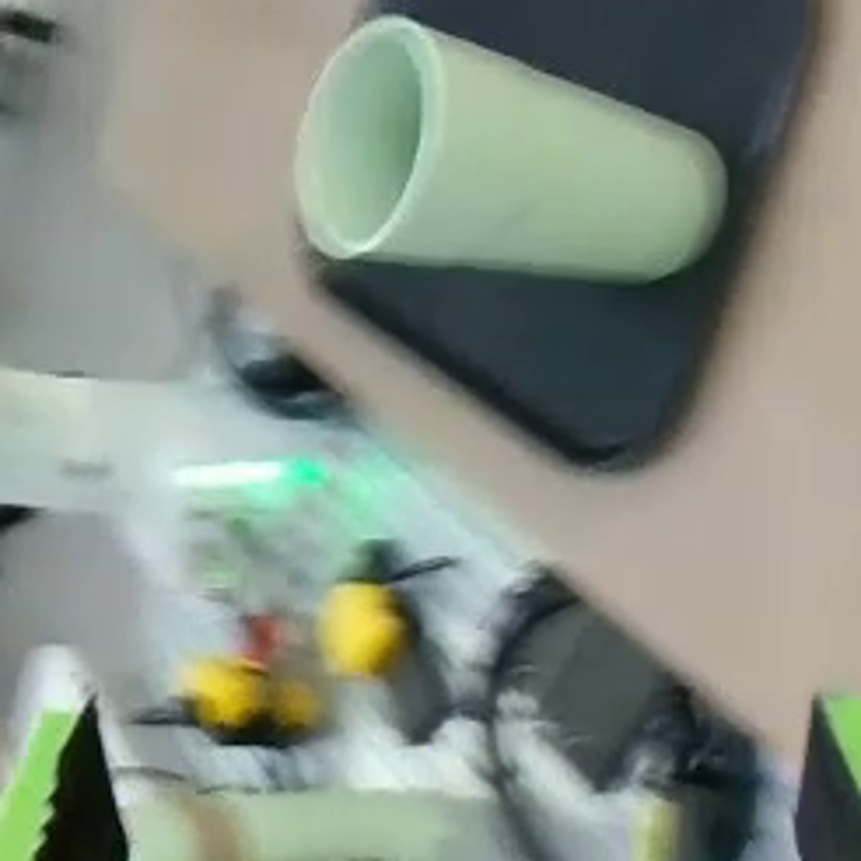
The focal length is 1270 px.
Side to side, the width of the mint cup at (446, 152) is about 7.7 cm.
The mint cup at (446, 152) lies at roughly 42.9 cm from the camera.
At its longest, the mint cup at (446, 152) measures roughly 18.1 cm.
